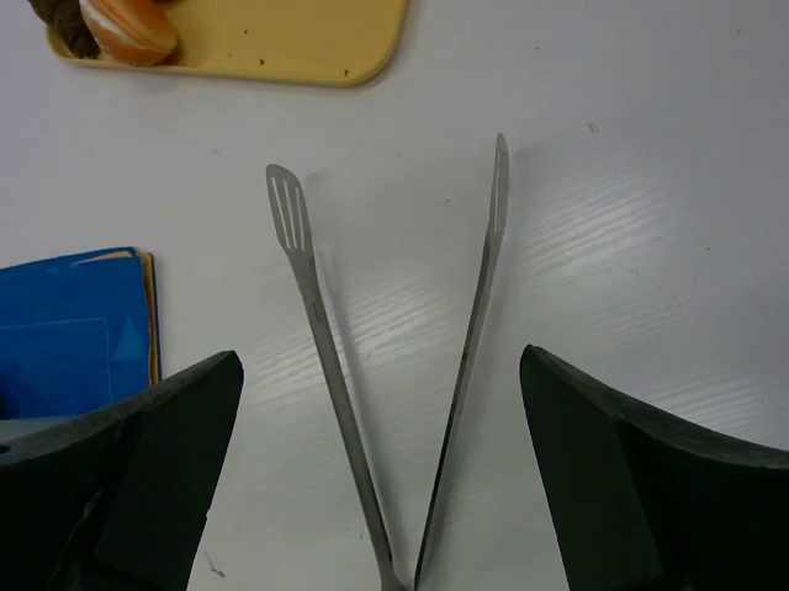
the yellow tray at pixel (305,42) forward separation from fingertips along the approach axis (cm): 26.7
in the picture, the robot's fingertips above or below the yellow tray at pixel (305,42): below
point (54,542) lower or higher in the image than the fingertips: lower
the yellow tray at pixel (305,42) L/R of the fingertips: left
